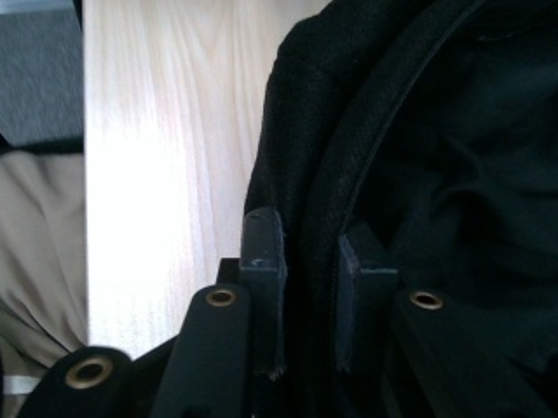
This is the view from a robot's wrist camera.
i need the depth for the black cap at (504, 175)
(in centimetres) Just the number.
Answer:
17.9
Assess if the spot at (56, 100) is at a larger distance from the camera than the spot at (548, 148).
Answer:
Yes.
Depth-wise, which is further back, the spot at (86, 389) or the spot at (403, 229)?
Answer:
spot at (403, 229)
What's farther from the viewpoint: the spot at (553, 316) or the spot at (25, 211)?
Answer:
spot at (25, 211)
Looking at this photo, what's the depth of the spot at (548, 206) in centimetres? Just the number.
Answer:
17.9
